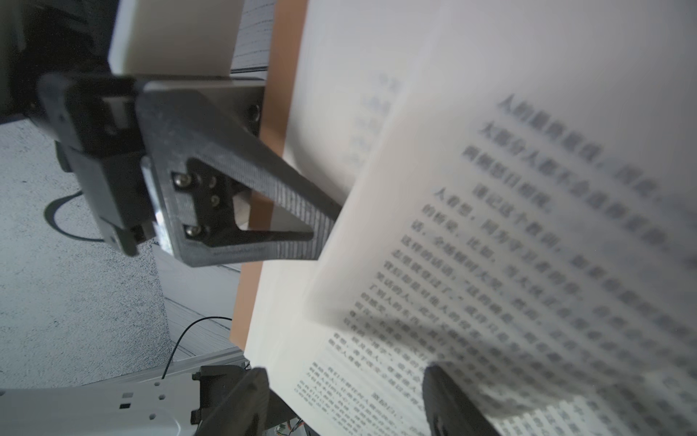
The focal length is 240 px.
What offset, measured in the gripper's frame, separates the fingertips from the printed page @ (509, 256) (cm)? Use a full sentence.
For the jaws to reach the printed page @ (509, 256), they need to travel 4.6 cm to the right, 5.0 cm up and 0.4 cm back.
